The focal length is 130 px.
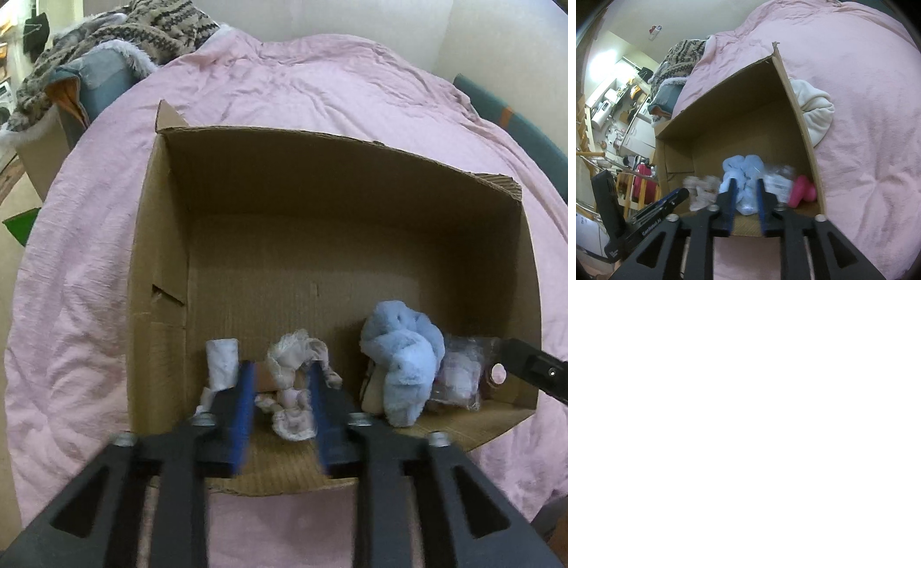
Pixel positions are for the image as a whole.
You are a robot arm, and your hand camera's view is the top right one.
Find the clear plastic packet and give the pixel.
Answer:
(777, 183)

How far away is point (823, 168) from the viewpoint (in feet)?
0.59

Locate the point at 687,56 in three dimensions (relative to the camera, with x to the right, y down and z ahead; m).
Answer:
(-0.391, -0.607, 0.650)

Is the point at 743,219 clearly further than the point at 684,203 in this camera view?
No

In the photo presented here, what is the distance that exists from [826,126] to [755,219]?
7.17 inches

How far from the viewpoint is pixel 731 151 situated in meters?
0.27

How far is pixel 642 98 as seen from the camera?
7.109 ft

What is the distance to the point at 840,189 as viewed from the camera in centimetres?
15.6

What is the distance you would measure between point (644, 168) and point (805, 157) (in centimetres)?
217.8

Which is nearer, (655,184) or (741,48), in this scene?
(741,48)

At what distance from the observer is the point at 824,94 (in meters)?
0.19

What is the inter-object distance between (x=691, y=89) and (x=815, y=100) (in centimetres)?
58.1

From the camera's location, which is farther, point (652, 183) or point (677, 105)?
point (652, 183)

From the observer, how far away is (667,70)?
1.821ft

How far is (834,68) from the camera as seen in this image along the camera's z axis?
0.22 m

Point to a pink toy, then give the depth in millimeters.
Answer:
[804,190], 157 millimeters

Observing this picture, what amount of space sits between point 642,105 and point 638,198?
2041 millimetres

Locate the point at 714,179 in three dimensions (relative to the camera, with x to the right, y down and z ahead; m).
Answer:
(-0.070, 0.064, 0.273)

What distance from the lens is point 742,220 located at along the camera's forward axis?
0.566 ft
